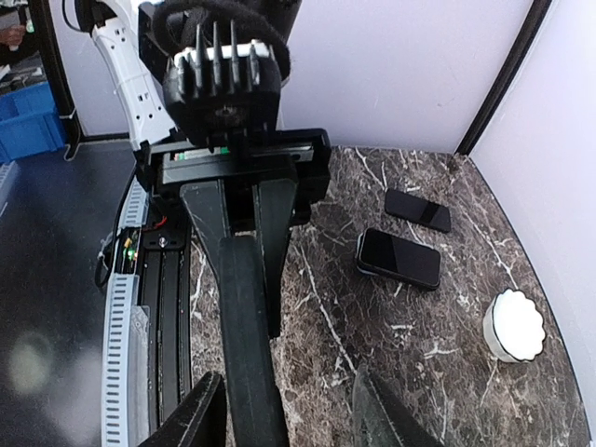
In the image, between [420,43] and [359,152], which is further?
[359,152]

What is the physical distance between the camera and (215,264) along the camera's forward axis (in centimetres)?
13.9

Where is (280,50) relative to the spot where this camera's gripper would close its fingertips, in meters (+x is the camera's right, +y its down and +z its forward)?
(-0.003, -0.110, 0.003)

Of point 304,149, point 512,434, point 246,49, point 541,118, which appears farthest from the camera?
point 541,118

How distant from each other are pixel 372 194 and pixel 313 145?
0.480m

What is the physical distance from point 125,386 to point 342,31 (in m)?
0.692

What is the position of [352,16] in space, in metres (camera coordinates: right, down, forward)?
(0.119, -0.393, 0.508)

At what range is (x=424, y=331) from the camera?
461mm

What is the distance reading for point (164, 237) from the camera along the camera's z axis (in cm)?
48.8

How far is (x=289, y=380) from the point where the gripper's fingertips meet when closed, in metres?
0.339

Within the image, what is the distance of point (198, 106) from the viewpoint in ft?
0.288

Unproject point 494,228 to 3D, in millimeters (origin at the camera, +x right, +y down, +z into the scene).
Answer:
(468, 9, 625)

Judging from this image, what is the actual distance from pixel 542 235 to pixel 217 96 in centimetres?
77.1

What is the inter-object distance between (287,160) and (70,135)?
664 mm

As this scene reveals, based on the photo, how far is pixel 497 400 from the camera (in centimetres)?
39.3

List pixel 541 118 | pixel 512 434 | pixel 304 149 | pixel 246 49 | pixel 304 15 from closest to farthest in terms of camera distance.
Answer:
pixel 246 49 < pixel 304 149 < pixel 512 434 < pixel 304 15 < pixel 541 118

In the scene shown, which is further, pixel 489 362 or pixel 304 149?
pixel 489 362

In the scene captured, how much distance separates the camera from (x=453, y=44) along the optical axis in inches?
22.30

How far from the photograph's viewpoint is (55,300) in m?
0.394

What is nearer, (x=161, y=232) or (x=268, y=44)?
(x=268, y=44)

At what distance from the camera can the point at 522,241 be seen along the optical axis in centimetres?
62.8

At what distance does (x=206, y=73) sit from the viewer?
80 mm

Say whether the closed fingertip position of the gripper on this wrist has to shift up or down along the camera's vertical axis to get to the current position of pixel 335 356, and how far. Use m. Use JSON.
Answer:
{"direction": "down", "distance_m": 0.134}

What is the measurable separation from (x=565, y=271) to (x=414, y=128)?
50.7 cm

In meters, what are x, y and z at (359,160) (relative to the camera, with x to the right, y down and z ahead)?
(0.155, -0.141, 0.685)

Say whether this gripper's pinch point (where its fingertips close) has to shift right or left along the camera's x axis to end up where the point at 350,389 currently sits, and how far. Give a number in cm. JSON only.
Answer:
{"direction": "right", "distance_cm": 8.4}

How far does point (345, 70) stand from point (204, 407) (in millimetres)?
659
